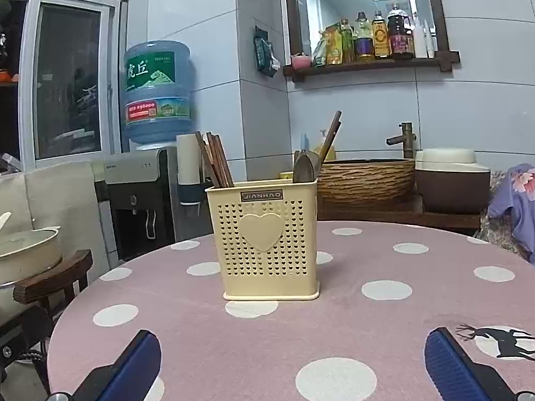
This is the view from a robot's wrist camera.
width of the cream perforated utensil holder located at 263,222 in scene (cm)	13.1
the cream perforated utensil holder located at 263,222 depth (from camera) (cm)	41.5
